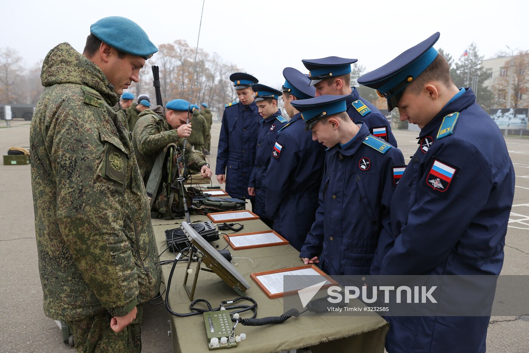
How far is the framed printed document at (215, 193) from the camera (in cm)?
451.2
